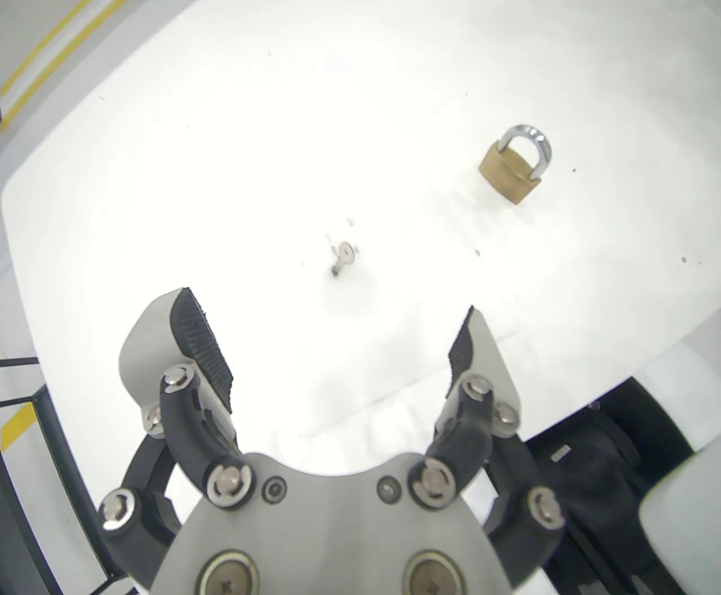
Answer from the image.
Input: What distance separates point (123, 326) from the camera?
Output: 27.9 cm
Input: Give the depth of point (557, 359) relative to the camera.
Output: 20.4 cm
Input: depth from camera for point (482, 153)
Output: 22.5 cm
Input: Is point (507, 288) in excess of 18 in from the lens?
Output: no
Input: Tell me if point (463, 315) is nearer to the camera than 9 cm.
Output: no
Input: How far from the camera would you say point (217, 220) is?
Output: 26.5 cm
